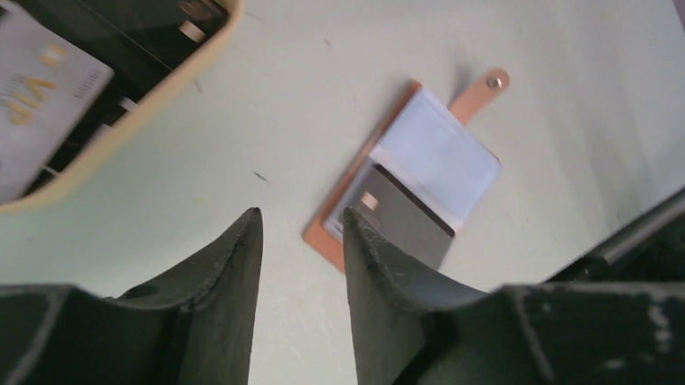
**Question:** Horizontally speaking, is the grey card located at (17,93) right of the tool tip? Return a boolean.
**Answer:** false

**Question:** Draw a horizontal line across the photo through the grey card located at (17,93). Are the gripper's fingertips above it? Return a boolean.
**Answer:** False.

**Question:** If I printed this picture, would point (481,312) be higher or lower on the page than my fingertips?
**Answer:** In the picture, point (481,312) appears lower than the fingertips.

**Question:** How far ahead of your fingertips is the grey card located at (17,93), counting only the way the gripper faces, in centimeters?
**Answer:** 6.9 cm more.

